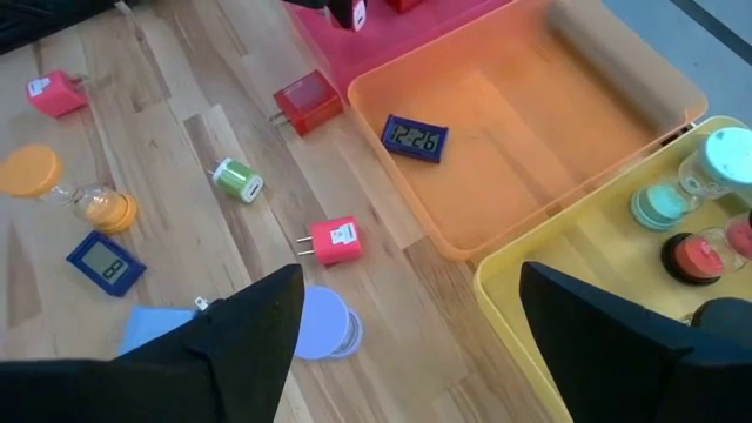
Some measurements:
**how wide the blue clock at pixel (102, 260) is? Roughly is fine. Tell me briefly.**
It's about 4 centimetres across.

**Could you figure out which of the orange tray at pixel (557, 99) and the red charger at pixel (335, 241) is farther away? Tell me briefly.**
The orange tray is the farther one.

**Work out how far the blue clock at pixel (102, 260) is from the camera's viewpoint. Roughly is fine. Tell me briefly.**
Estimated at 35 centimetres.

